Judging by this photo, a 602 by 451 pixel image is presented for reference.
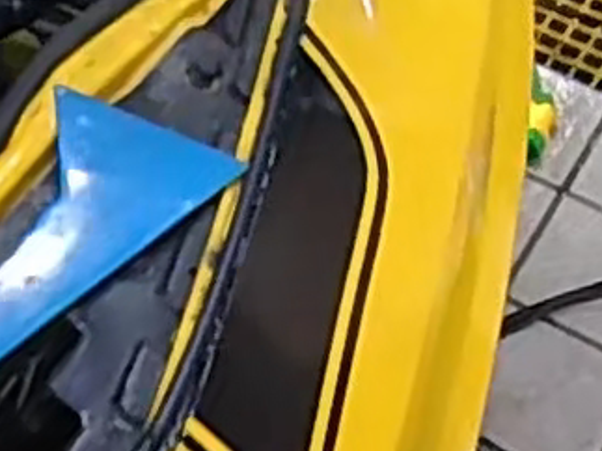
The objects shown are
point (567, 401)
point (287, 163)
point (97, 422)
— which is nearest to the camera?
point (97, 422)

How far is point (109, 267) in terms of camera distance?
770 millimetres

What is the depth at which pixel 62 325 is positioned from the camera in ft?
2.451

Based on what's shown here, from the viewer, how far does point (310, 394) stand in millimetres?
773

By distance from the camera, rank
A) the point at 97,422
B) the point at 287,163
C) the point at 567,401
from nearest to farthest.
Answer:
the point at 97,422 → the point at 287,163 → the point at 567,401

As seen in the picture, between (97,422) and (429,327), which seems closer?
(97,422)

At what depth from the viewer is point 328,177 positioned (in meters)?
0.837

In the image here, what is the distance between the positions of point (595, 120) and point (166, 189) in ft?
4.251

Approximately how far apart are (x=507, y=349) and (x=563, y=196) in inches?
10.99

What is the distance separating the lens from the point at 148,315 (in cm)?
76.3

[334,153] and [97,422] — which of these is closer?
[97,422]

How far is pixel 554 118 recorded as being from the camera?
194.6 cm

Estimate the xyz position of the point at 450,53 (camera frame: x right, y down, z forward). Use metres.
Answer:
(0.116, -0.135, 0.966)

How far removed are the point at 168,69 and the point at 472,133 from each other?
0.783 feet

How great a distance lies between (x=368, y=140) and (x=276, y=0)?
0.131m

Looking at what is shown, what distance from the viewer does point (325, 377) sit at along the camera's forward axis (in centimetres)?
78.7

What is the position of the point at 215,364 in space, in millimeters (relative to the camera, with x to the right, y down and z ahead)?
(-52, 85, 744)

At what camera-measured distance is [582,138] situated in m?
1.944

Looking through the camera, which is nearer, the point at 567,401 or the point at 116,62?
the point at 116,62

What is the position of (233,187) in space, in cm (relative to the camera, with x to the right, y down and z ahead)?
(-4.5, -2.5, 80.9)

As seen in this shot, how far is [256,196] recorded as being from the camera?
0.806 meters

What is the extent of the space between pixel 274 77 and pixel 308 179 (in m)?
0.083

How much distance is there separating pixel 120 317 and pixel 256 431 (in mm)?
110
